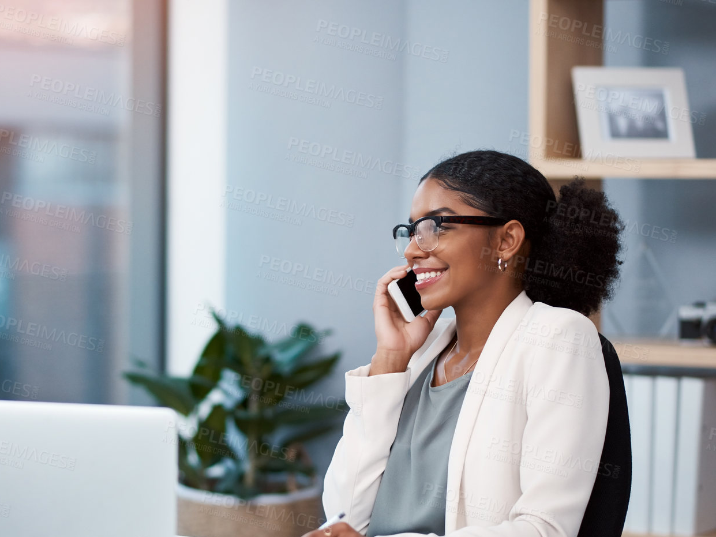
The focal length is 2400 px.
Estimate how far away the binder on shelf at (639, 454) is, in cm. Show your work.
Edges: (638, 375), (638, 532)
Actual span: about 25.1 cm
Span in the image = 532 - 375 = 157 px
Depth = focal length * actual span / span in the image = 2400 * 25.1 / 157 = 383.7 cm
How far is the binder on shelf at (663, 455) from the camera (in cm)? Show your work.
Edges: (666, 377), (661, 535)
Actual span: about 25.0 cm
Span in the image = sqrt((666 - 661)^2 + (535 - 377)^2) = 158 px
Depth = focal length * actual span / span in the image = 2400 * 25.0 / 158 = 379.7 cm
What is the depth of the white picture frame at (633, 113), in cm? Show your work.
Edges: (576, 113), (689, 113)
Actual span: about 18.3 cm
Span in the image = 689 - 576 = 113 px
Depth = focal length * actual span / span in the image = 2400 * 18.3 / 113 = 388.7 cm
